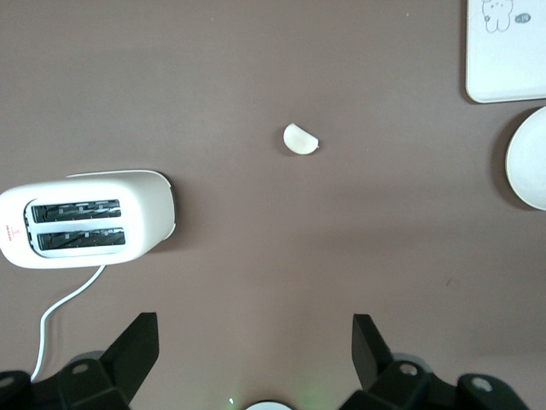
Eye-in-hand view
**Question:** Explaining to a person looking back at the camera: is the toaster on their left or right relative to the bun?
**Answer:** right

**Question:** If this photo were flipped vertically, which side would the toaster be on, right or left?
**Answer:** left

